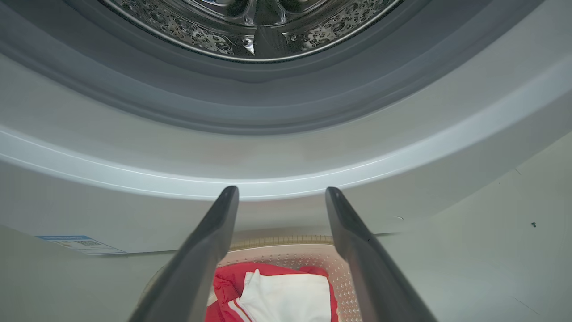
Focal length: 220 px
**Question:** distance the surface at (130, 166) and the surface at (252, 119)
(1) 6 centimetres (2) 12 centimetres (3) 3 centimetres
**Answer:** 2

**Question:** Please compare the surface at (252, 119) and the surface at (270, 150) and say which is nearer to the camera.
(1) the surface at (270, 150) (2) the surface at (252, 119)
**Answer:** 2

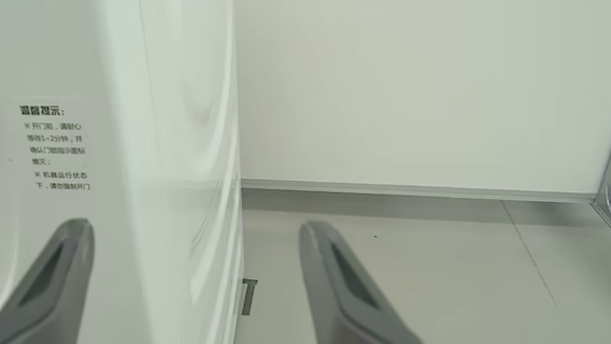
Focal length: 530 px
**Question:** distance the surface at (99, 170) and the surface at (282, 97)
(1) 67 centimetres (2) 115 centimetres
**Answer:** 1

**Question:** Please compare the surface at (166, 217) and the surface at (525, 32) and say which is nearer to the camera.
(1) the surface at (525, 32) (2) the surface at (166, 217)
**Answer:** 2

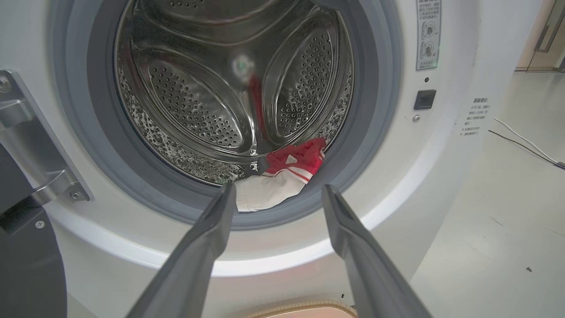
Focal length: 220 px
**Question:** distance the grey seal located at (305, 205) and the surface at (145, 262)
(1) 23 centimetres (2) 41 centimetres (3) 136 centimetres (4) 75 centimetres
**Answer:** 1

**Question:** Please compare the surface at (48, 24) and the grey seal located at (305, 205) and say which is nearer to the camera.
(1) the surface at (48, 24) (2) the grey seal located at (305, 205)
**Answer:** 1

